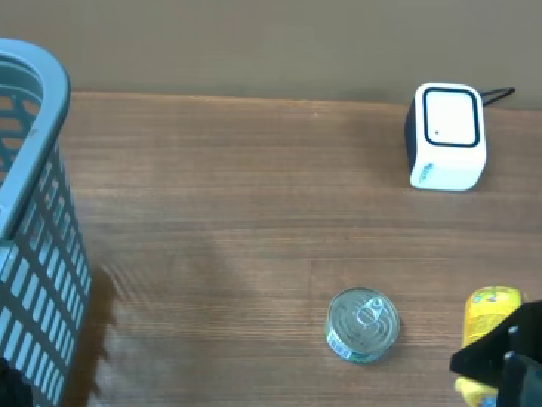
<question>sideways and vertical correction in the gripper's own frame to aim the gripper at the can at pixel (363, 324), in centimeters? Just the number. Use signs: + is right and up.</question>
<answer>10.8, -25.3</answer>
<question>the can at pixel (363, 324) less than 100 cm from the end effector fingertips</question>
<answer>Yes</answer>
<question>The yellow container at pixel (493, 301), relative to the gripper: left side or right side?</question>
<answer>right</answer>
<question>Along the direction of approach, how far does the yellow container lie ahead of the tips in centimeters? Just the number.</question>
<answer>23.9</answer>
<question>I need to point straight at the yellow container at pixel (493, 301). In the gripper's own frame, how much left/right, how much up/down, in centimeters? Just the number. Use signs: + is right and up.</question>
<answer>18.6, -15.7</answer>
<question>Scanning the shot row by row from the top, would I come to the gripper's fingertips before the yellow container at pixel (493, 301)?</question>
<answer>No</answer>
